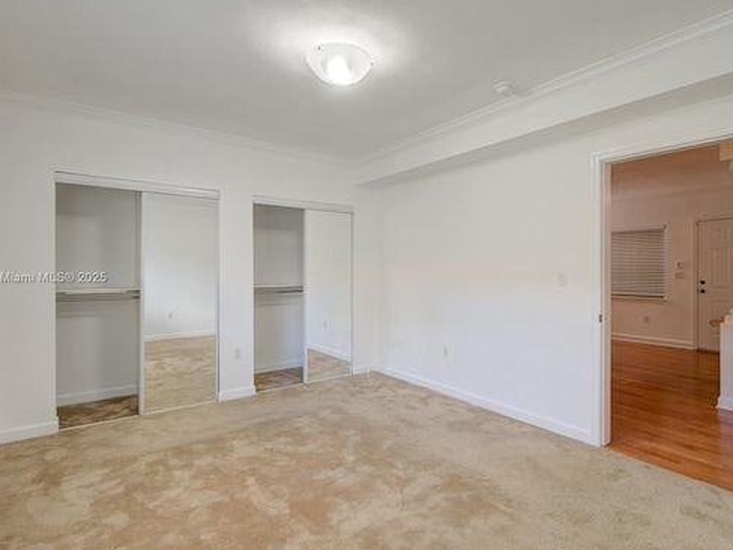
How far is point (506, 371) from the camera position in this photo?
3.65 metres

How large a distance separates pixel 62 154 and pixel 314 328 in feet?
9.28

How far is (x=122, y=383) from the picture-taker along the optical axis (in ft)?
14.5

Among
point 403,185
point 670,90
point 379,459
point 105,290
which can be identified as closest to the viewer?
point 670,90

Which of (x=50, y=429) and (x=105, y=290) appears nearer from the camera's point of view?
(x=50, y=429)

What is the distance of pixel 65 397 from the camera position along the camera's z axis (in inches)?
163

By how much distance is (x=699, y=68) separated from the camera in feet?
7.10

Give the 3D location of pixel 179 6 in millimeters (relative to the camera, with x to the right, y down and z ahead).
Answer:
(-930, -1349, 2169)

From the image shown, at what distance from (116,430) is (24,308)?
1170 mm

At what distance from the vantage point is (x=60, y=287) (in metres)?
4.05

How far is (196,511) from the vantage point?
2277 mm

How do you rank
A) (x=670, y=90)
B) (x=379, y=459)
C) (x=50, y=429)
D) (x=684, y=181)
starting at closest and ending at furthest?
(x=670, y=90) → (x=379, y=459) → (x=50, y=429) → (x=684, y=181)

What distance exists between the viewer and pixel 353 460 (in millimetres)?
2810

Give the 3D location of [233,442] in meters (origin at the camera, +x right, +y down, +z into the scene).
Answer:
(-0.98, 1.26, 3.17)

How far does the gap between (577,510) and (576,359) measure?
48.8 inches

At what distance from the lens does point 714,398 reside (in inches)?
156

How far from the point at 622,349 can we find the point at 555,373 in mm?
4189

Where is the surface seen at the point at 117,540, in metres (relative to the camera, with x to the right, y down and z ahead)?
(-1.18, 1.27, 2.06)

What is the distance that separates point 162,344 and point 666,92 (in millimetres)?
4389

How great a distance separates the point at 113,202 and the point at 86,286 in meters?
0.86

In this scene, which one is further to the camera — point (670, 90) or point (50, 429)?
point (50, 429)

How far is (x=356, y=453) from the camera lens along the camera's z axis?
2926 millimetres

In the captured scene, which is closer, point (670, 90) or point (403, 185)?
point (670, 90)
